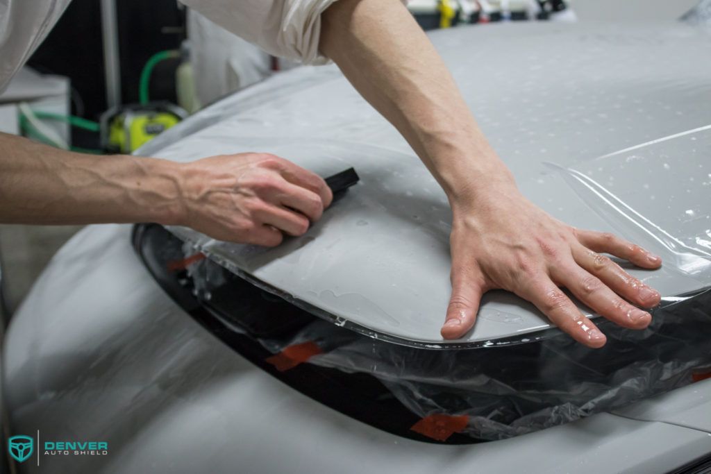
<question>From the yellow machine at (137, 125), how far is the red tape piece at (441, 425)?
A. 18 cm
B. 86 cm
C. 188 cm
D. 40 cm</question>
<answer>C</answer>
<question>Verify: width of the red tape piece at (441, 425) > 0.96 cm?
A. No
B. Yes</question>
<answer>B</answer>
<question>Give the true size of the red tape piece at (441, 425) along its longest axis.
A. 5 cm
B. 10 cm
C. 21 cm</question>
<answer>A</answer>
